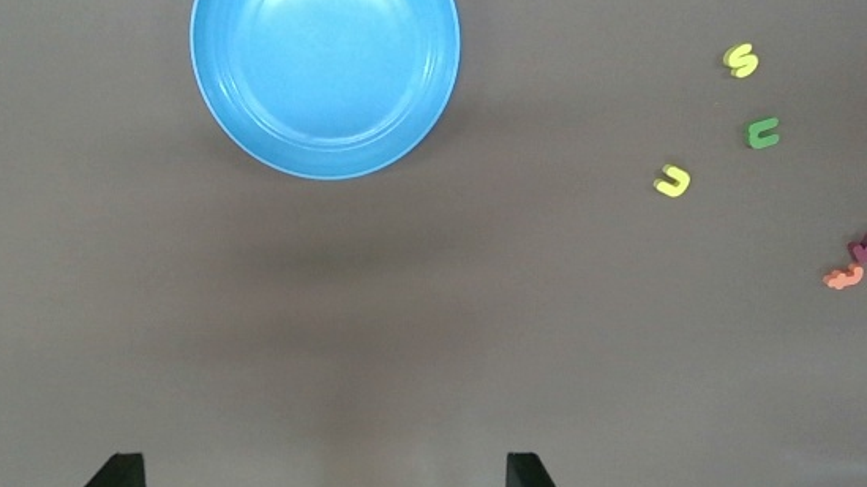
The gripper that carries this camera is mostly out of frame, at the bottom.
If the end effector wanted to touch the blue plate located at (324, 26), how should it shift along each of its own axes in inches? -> left by 0.9 inches, up by 7.6 inches and forward by 12.4 inches
